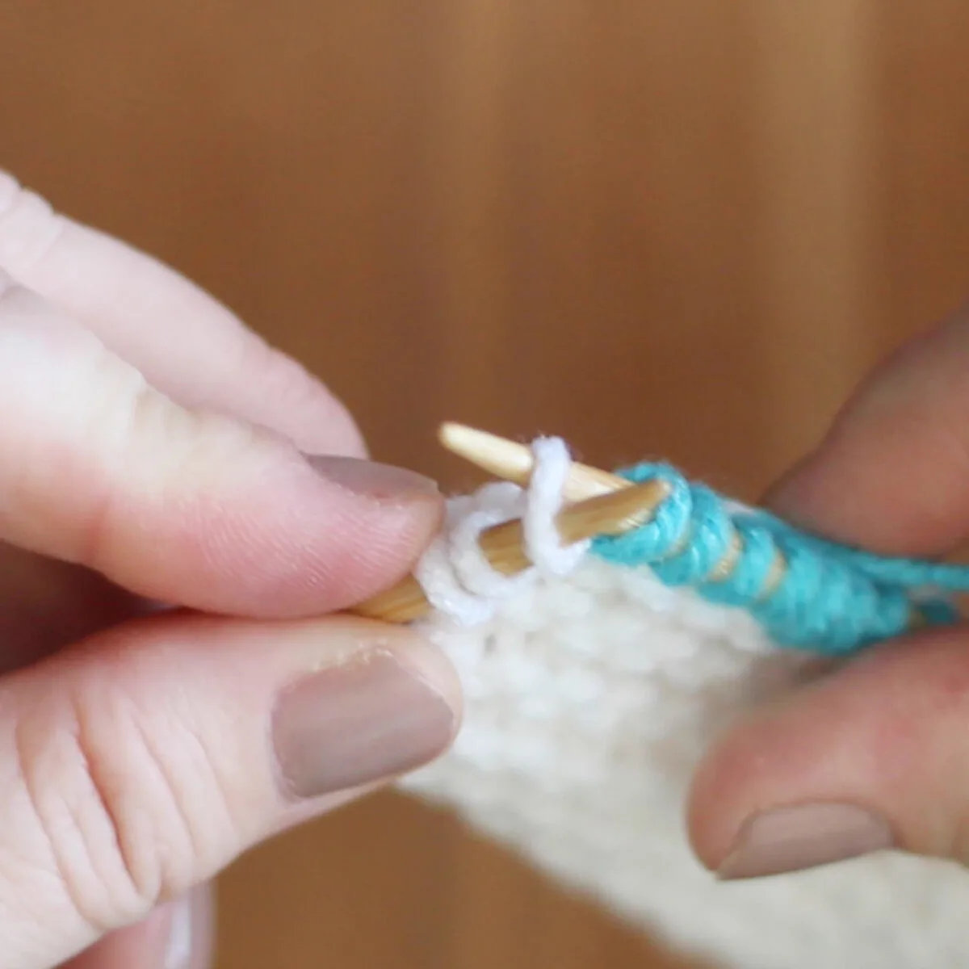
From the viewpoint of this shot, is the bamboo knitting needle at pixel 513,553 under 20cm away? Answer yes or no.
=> yes
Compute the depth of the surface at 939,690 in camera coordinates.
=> 16.1cm
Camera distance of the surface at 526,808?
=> 18.4cm
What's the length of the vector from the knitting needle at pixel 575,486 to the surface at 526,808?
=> 5.6cm
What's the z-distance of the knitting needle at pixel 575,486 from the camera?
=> 14.0cm
